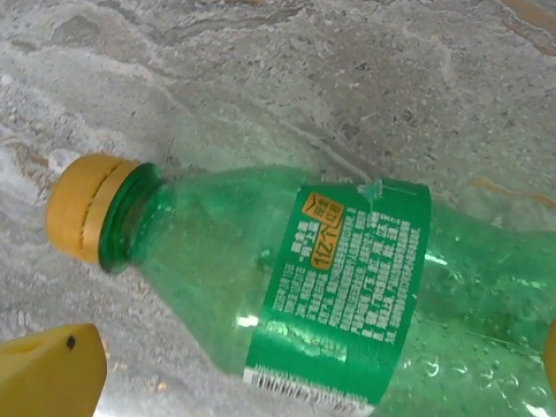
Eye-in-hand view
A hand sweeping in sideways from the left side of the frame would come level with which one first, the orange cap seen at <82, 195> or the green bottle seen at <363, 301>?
the orange cap
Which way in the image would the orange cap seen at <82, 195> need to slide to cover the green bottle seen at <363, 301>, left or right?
right
